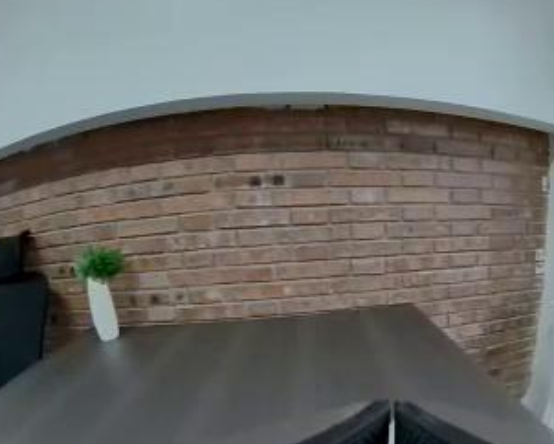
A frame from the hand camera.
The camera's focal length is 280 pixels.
1. What's the distance from my viewpoint to point (x=494, y=246)?
approx. 82.0 cm
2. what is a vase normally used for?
it's normally used for holding flowers or plants.
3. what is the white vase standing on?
the white vase is standing on the dark table.
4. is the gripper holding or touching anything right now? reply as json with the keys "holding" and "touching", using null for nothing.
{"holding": null, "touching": null}
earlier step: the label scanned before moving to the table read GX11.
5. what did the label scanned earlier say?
the label scanned earlier said GX11.
